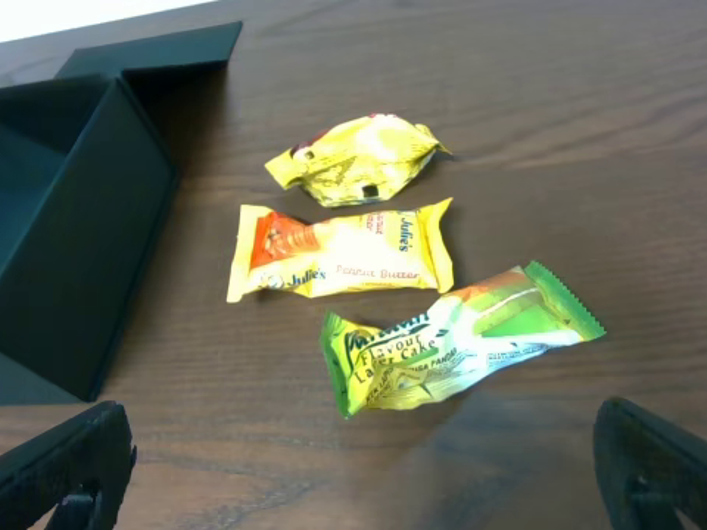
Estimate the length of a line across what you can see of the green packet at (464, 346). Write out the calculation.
Physical size ≈ 4.2 cm
Edges: (451, 292), (474, 382)
Apparent size = √((474 − 451)² + (382 − 292)²) = 93 px
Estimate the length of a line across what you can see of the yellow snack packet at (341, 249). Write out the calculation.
Physical size ≈ 11.4 cm
Edges: (234, 254), (443, 246)
Apparent size = √((443 − 234)² + (254 − 246)²) = 209 px
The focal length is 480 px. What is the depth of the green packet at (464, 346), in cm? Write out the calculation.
Depth = focal length × physical size ÷ apparent size = 480 × 4.2 ÷ 93 = 21.7 cm
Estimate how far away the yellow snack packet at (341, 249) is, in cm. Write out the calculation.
Depth = focal length × physical size ÷ apparent size = 480 × 11.4 ÷ 209 = 26.2 cm
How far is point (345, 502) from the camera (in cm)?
19.6
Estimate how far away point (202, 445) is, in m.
0.221
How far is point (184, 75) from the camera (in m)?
0.440
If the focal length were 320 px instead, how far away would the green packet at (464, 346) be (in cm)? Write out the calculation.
Depth = focal length × physical size ÷ apparent size = 320 × 4.2 ÷ 93 = 14.5 cm
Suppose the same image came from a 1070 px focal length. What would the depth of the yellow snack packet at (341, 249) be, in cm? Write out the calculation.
Depth = focal length × physical size ÷ apparent size = 1070 × 11.4 ÷ 209 = 58.4 cm
